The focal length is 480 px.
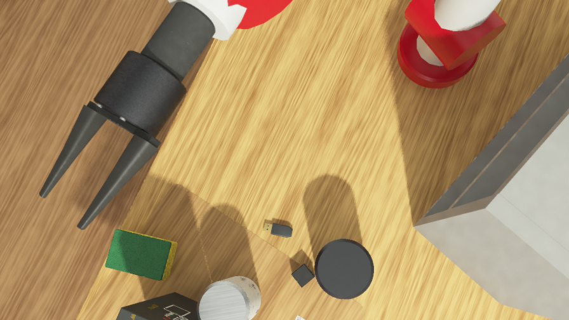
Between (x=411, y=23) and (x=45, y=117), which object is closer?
(x=411, y=23)

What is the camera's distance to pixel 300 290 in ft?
2.296

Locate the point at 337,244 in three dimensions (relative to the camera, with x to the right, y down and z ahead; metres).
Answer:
(0.066, 0.105, 0.600)

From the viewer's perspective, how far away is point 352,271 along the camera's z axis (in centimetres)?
59.3

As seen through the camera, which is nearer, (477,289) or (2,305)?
(477,289)

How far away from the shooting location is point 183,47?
0.411m

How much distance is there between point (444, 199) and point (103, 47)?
129.8cm

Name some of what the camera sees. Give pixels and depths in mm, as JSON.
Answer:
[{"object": "can", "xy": [344, 268], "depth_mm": 594}, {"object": "block", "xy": [303, 275], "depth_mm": 680}, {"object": "sponge", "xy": [141, 254], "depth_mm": 690}, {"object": "plug", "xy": [278, 230], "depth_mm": 709}]

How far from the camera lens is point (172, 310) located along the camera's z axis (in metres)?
0.595

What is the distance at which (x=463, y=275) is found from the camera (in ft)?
2.256

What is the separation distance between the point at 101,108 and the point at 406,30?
1.580ft

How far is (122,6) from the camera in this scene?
1.616m

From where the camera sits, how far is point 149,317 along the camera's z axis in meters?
0.524

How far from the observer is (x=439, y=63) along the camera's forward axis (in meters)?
0.703

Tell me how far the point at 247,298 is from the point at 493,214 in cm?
31.7

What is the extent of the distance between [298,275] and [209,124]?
0.272 metres

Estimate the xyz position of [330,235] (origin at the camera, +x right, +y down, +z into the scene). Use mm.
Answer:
(68, 112, 712)

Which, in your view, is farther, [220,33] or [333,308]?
[333,308]
